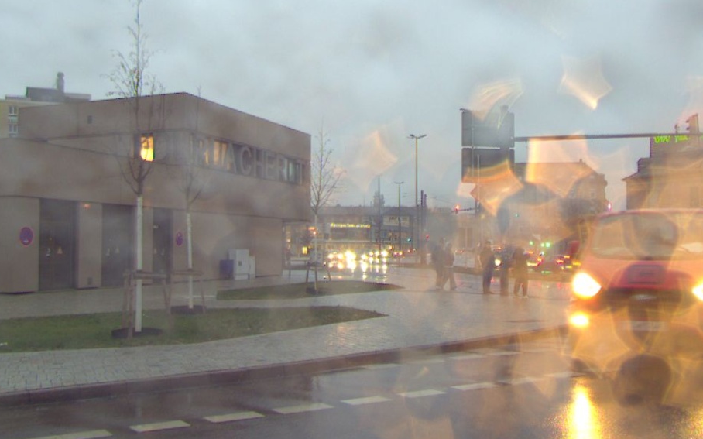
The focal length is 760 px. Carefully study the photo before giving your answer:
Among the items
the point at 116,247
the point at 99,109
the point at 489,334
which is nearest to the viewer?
the point at 489,334

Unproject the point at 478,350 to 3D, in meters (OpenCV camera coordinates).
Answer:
(1.72, 1.74, 10.64)

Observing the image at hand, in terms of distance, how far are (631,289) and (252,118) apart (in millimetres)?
28717

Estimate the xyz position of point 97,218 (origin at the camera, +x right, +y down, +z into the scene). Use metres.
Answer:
(-8.81, -0.03, 25.87)

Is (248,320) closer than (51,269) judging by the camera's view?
Yes

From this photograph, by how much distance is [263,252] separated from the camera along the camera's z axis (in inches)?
1482

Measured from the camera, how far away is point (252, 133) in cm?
3666

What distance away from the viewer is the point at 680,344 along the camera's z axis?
9427 millimetres

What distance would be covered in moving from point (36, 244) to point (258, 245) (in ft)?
47.6

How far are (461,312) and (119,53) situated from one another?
8420 mm

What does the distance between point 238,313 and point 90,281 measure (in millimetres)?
10938

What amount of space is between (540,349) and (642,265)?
161 cm

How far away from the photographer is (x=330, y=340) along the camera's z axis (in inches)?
429

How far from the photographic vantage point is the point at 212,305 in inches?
772

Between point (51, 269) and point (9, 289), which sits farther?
point (51, 269)

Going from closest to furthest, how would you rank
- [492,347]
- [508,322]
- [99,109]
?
[492,347] < [508,322] < [99,109]

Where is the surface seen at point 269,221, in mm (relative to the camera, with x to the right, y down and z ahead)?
(-4210, 109, 38140)

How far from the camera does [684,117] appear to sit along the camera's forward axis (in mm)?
29362

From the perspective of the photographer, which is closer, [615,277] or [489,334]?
[615,277]

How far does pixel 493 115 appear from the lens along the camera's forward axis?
2671 cm

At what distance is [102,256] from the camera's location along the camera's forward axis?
26862 millimetres

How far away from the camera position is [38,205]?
2277 cm

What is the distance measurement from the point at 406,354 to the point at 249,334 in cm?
268
